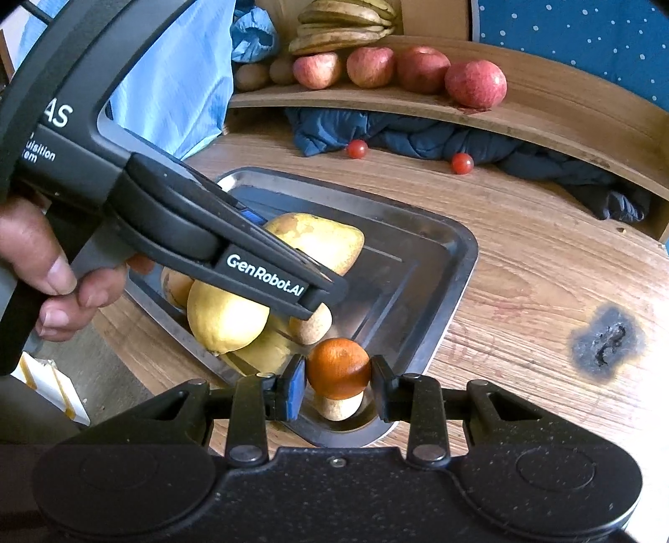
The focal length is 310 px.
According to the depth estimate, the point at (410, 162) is 33.9 cm from the camera.
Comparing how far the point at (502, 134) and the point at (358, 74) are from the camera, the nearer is the point at (502, 134).
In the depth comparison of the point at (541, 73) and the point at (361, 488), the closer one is the point at (361, 488).
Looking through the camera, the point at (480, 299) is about 21.4 cm away.
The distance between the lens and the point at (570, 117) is 26.2 cm.
